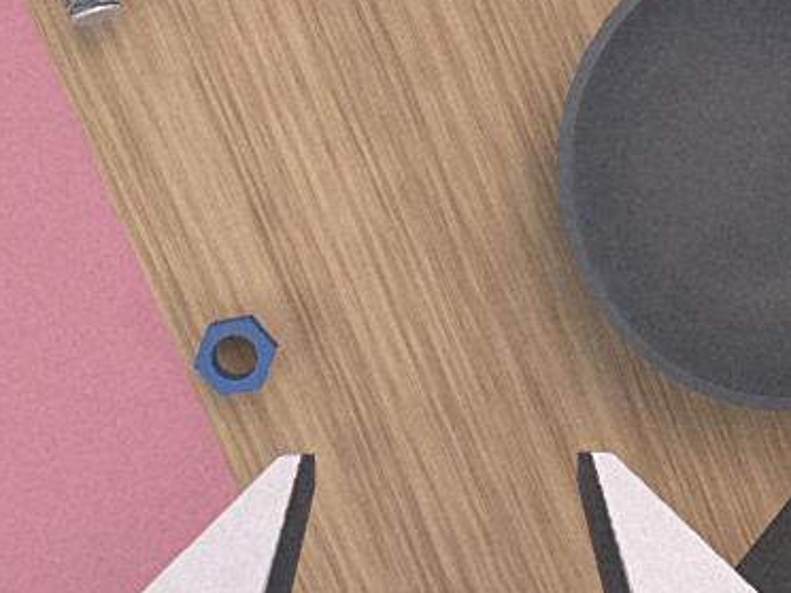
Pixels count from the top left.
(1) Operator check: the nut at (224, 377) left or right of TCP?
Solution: I'm going with left.
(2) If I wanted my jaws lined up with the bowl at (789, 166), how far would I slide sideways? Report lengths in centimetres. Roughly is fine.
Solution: Around 8cm right.
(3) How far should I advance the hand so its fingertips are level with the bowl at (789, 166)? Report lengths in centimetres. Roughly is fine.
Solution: About 13cm.
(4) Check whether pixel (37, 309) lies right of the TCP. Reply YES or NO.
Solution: NO.
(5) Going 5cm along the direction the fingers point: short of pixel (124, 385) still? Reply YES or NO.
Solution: YES.
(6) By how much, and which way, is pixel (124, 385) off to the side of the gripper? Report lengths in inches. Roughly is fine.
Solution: 3in left, approximately.
